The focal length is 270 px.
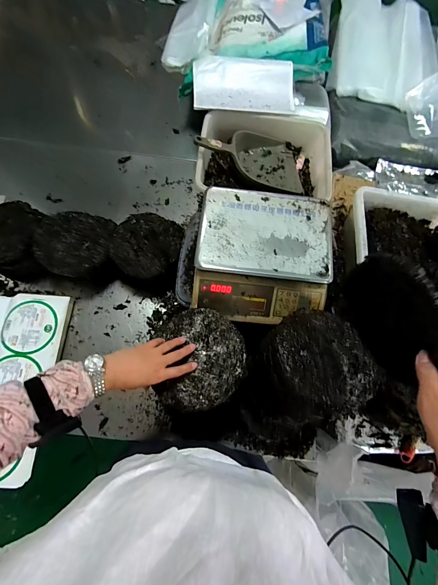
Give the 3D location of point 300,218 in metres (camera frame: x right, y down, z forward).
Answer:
(0.207, -0.188, 0.685)

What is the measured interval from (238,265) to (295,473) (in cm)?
98.7

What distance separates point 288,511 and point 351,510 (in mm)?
1285

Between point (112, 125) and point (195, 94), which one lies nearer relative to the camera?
point (195, 94)

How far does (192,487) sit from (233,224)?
0.538m

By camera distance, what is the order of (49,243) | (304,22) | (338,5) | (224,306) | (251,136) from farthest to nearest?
1. (338,5)
2. (304,22)
3. (251,136)
4. (49,243)
5. (224,306)

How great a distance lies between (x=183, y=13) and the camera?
4.242 feet

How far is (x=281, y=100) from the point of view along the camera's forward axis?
91.5 cm

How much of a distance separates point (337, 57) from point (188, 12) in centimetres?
74.4

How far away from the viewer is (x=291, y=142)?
926 millimetres

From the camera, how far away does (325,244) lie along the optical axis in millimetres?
664

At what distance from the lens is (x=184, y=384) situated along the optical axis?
542 millimetres

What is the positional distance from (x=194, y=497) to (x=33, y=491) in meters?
0.686

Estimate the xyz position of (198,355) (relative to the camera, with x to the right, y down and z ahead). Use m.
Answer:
(-0.042, 0.131, 0.566)

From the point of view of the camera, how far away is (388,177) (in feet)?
2.908

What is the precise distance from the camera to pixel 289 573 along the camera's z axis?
0.215 meters

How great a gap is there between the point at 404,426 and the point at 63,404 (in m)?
0.601

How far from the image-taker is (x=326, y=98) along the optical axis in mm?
1002

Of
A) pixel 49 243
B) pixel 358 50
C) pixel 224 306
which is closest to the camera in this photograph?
pixel 224 306

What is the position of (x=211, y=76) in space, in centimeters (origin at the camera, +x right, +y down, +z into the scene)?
(-2.6, -73.4, 91.7)

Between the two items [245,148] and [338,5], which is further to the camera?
[338,5]

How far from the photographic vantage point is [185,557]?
20.9 cm

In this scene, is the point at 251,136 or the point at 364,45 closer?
the point at 251,136
